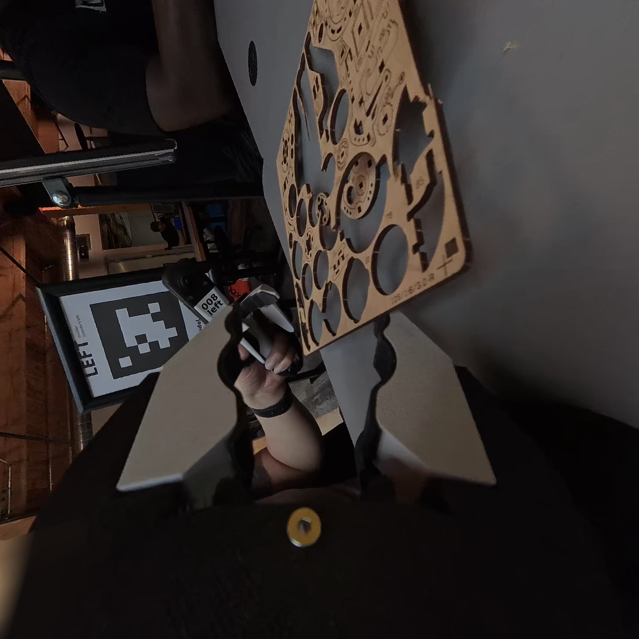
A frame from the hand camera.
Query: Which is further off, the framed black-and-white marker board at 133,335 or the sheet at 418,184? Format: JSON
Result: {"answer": "framed black-and-white marker board"}
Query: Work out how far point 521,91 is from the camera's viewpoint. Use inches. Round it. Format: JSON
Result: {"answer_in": 3}
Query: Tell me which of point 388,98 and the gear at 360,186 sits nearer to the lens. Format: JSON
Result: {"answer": "point 388,98"}
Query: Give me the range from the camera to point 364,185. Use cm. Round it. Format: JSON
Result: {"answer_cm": 16}
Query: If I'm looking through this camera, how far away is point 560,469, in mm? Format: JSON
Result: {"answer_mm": 84}
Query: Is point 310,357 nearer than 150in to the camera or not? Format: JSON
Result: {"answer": true}
